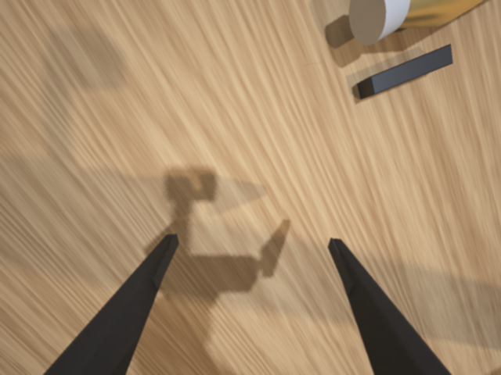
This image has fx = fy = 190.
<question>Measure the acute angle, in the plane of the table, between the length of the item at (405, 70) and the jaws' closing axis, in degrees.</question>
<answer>approx. 22°</answer>
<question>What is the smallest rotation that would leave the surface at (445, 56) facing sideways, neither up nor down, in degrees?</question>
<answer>approx. 90°</answer>
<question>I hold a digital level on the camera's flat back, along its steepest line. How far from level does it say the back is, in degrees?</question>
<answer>approx. 14°</answer>
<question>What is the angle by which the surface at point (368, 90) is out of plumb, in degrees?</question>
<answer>approx. 1°</answer>
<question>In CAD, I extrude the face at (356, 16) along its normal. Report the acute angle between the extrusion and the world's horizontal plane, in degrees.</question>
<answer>approx. 0°</answer>
